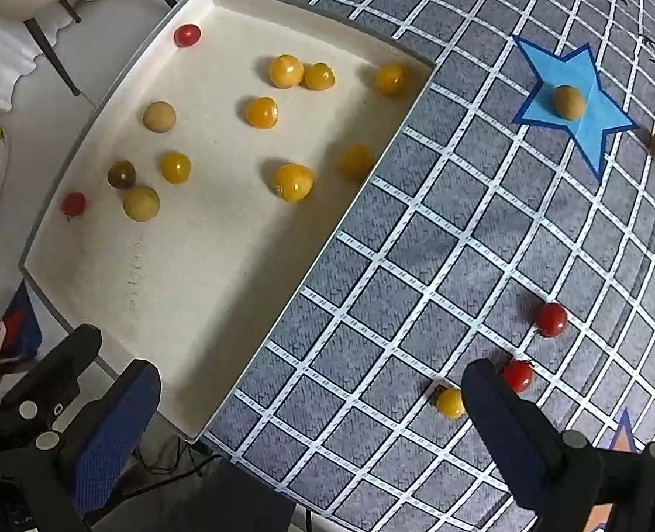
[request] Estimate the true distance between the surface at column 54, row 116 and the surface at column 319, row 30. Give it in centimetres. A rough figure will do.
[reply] approx 119 centimetres
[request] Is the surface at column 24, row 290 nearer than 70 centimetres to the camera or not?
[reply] No.
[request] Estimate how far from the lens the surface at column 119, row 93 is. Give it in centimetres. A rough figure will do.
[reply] Maybe 22 centimetres.
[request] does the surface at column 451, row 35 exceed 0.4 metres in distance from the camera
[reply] No.
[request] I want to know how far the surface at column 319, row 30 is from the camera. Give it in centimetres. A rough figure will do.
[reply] Approximately 22 centimetres.
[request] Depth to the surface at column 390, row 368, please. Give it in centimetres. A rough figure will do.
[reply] The depth is 22 centimetres.
